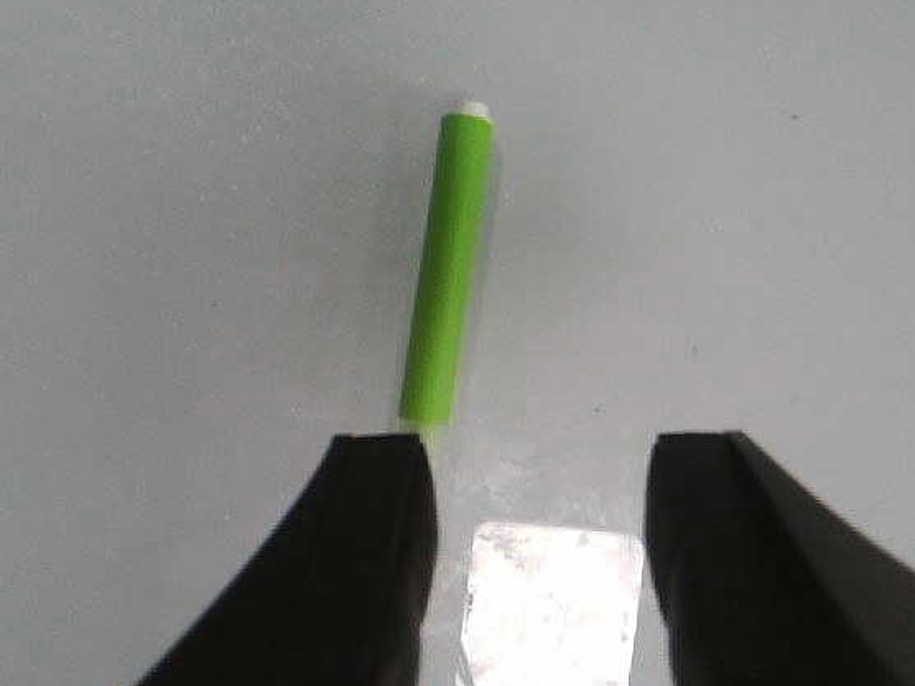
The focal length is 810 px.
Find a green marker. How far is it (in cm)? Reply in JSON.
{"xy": [463, 162], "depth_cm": 24.0}
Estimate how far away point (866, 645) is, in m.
0.069
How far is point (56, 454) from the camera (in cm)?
23.8
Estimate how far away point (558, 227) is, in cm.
25.7
